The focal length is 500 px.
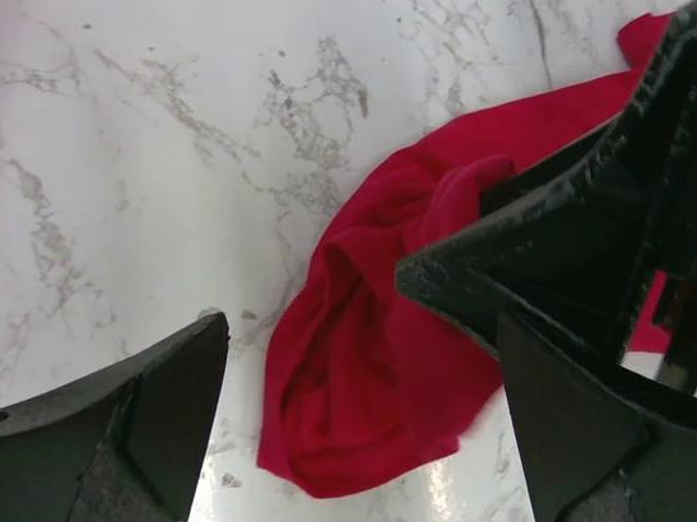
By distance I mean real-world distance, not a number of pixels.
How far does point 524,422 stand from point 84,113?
0.966 ft

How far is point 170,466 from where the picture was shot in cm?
10.6

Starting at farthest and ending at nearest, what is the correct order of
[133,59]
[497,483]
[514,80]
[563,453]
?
[514,80], [133,59], [497,483], [563,453]

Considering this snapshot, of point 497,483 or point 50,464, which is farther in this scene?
point 497,483

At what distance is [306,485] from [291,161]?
187 mm

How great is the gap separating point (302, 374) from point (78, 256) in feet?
0.466

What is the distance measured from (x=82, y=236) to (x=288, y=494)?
0.184 meters

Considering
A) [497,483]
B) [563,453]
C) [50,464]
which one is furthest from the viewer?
[497,483]

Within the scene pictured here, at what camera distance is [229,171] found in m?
0.303

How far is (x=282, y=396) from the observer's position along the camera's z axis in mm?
266

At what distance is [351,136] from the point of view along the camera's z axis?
318 mm

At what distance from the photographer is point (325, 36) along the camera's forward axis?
0.329 m

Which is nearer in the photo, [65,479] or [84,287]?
[65,479]

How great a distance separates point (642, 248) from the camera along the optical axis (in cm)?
10.3

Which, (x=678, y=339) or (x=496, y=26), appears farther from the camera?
(x=496, y=26)

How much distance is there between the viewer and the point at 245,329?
287 millimetres

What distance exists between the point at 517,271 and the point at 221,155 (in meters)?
0.217

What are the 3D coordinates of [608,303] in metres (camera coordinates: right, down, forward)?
(0.066, 0.011, 0.124)

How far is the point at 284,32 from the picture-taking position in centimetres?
32.6

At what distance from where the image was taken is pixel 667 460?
2.53 inches

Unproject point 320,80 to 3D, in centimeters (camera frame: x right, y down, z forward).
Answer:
(-1.8, -11.6, 32.2)

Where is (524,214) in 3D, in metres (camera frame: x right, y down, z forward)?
(0.045, -0.012, 0.127)

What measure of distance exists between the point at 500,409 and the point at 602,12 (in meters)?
0.300
